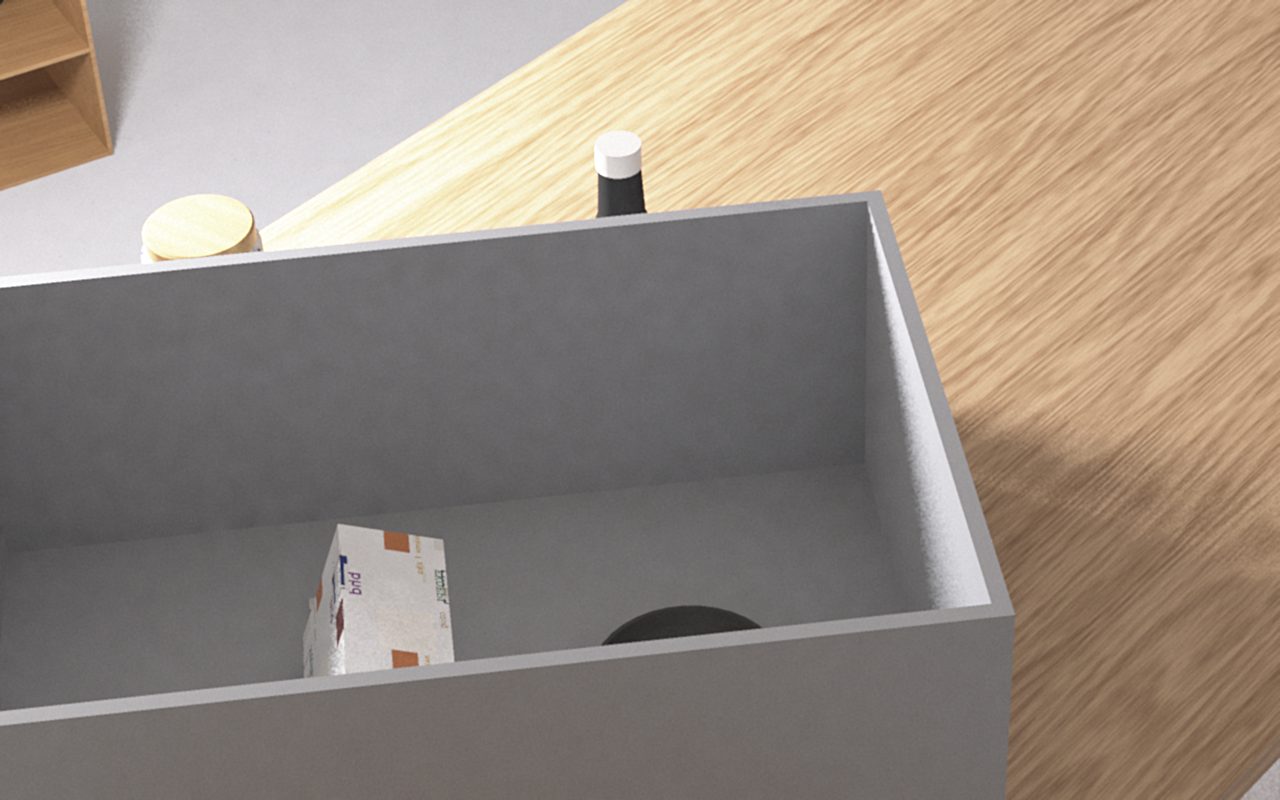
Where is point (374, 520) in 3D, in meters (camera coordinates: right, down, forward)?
(-0.178, 0.081, 1.955)

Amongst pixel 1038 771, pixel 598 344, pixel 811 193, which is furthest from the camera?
pixel 811 193

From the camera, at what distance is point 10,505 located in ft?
6.294

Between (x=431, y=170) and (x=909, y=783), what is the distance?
83.7 cm

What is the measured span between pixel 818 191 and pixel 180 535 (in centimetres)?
58.6

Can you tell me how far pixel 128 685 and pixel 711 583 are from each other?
1.241ft

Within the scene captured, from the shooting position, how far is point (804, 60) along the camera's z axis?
2.386 m

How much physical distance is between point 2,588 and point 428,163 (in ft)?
1.815

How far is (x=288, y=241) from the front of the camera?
2.216 meters

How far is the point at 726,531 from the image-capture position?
193.1 centimetres

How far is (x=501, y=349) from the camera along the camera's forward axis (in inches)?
74.20

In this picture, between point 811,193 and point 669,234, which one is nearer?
point 669,234

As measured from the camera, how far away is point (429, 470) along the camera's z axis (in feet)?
6.367

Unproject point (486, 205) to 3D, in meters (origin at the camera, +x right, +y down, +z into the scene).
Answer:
(-0.118, -0.150, 2.243)

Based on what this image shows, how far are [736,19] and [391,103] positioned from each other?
1.326m

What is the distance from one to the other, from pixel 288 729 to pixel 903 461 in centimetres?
46.3

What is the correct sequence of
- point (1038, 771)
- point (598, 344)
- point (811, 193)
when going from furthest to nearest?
point (811, 193), point (598, 344), point (1038, 771)

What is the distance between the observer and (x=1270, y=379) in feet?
6.684

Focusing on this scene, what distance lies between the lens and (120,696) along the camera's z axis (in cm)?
183.3

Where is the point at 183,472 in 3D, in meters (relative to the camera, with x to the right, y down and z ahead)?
(-0.301, 0.048, 1.918)

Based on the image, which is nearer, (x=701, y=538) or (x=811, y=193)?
(x=701, y=538)

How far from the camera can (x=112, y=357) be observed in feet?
6.080
